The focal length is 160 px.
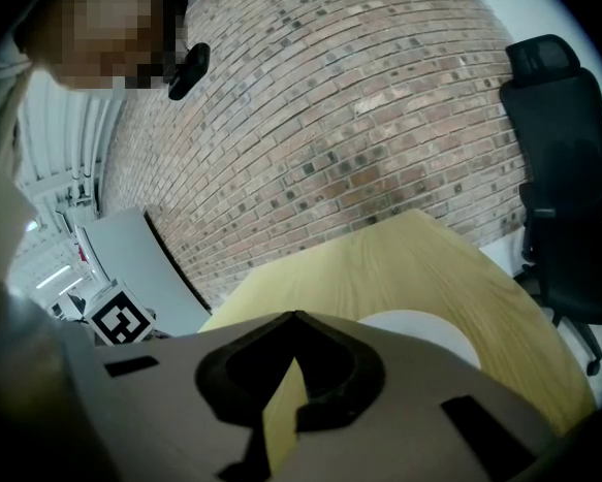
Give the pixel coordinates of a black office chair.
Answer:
(566,161)

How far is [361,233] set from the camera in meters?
0.426

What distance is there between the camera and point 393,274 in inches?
9.13

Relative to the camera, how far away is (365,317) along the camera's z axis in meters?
0.191

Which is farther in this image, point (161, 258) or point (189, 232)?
point (161, 258)

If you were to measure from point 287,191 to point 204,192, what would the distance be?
1.626ft

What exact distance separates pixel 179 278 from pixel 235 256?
0.729 meters

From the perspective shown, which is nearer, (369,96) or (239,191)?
(369,96)

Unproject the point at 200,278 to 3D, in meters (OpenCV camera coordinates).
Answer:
(-0.832, 0.319, 1.144)

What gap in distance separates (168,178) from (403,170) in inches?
51.11

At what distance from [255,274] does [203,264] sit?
0.744 metres

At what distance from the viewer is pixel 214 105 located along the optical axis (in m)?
0.529

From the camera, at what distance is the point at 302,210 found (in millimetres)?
668

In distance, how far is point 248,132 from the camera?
1.852ft

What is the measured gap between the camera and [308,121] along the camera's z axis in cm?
49.9

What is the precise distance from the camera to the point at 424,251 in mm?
231

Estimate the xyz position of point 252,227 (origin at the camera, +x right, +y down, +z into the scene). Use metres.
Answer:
(-0.251, -0.069, 0.777)
